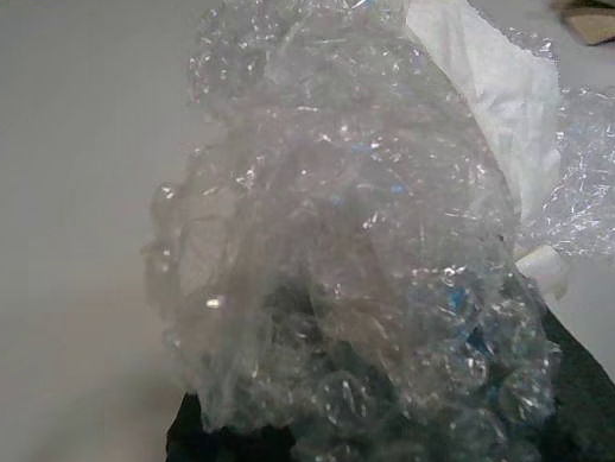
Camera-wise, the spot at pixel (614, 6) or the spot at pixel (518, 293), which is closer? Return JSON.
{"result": "spot at pixel (518, 293)"}

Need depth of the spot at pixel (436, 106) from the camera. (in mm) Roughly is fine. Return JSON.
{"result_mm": 77}

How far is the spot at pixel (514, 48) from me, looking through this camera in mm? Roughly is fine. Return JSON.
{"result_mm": 88}

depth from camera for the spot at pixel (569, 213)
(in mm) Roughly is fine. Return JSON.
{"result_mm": 93}

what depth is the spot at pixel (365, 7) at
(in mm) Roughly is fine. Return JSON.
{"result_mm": 84}

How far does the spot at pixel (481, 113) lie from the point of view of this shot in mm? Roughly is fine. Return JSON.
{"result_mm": 80}

